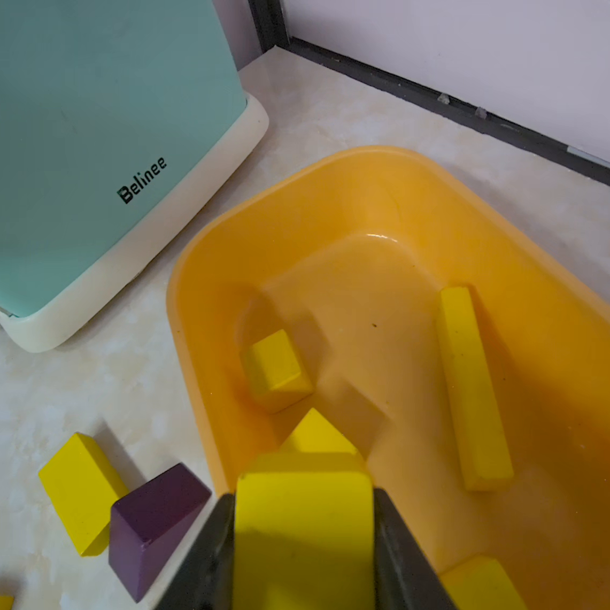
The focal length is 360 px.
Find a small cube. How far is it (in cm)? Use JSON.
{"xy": [155, 513], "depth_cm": 18.3}
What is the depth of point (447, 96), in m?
0.347
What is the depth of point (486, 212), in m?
0.172
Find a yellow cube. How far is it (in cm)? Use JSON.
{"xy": [84, 486], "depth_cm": 20.5}
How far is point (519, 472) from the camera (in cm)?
17.0
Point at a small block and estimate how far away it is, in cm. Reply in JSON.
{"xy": [486, 597], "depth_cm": 12.8}
